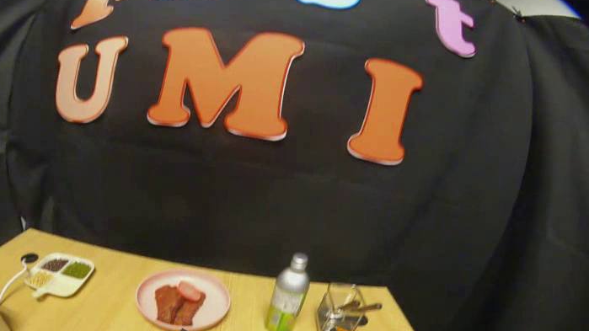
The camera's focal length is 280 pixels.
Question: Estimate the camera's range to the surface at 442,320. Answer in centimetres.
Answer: 79 cm.

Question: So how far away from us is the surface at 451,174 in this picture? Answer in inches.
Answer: 28 in.

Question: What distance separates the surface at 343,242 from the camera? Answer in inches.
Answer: 28 in.

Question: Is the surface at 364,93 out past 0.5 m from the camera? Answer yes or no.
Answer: Yes.

